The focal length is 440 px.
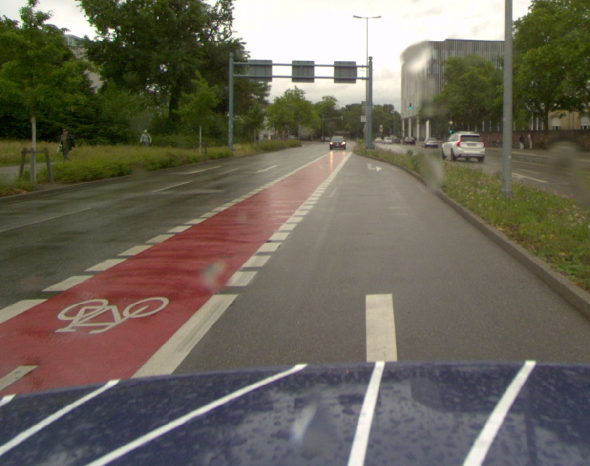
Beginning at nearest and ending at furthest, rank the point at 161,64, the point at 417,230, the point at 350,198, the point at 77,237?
1. the point at 417,230
2. the point at 77,237
3. the point at 350,198
4. the point at 161,64

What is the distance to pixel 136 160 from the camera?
2026 centimetres

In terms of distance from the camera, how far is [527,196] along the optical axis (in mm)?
9568

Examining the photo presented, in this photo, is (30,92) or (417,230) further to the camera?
(30,92)

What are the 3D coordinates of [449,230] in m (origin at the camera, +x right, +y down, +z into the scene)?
(2.74, -0.01, 7.62)

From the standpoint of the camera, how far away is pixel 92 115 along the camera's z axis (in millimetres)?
34980

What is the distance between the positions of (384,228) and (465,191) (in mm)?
3884

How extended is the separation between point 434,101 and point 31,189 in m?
66.0

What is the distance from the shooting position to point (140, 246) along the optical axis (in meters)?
7.79

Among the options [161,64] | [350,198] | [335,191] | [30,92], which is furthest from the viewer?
[161,64]

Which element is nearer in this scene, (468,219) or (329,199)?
(468,219)

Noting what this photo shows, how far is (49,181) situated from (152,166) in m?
5.05

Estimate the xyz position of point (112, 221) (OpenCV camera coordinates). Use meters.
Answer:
(-3.62, -0.32, 10.20)

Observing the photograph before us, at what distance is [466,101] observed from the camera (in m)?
65.6

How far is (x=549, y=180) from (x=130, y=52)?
123 feet

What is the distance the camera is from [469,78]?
6349 centimetres

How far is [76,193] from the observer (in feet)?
52.1

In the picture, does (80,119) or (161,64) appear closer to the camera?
(80,119)

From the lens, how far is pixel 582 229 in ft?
18.0

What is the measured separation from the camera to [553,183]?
545 inches

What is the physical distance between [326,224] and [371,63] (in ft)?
90.6

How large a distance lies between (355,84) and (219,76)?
18057 millimetres

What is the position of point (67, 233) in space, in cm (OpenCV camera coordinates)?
(-401, -9, 927)
